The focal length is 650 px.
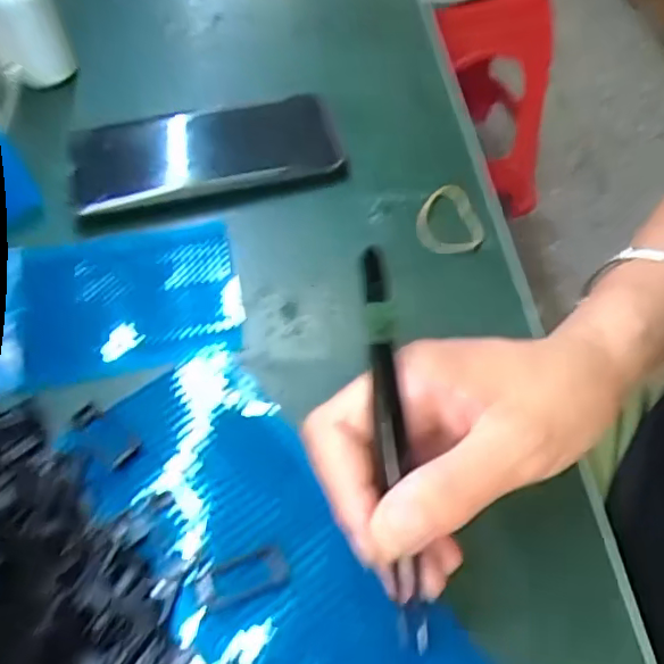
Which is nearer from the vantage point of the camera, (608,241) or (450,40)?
(450,40)

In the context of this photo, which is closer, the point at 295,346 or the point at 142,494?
the point at 142,494

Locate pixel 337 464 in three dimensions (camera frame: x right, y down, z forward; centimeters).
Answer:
(0.2, 4.3, 21.1)

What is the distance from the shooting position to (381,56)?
18.41 inches

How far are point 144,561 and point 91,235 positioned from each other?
19.0 centimetres

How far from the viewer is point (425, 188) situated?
387mm

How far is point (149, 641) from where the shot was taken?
24.7cm

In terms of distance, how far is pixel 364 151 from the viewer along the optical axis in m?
0.403

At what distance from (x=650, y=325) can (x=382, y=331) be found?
0.385ft

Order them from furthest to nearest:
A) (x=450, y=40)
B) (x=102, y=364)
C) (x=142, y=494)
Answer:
(x=450, y=40), (x=102, y=364), (x=142, y=494)

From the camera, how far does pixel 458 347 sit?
0.792 ft

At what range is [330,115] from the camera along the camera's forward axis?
41.6 centimetres

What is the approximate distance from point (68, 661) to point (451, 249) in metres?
0.260

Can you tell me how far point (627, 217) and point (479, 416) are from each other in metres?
1.411

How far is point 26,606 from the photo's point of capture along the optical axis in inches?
9.38

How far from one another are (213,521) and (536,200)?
4.228 feet

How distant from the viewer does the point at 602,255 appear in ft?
4.831

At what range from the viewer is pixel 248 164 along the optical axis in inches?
14.95

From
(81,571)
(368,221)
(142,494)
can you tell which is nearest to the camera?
(81,571)

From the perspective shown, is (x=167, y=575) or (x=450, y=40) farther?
(x=450, y=40)

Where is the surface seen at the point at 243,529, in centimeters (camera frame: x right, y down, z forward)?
(-3.7, 8.3, 27.5)

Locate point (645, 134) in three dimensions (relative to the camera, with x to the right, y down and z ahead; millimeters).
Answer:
(730, -459, 1514)

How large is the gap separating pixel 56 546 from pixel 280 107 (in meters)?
0.280
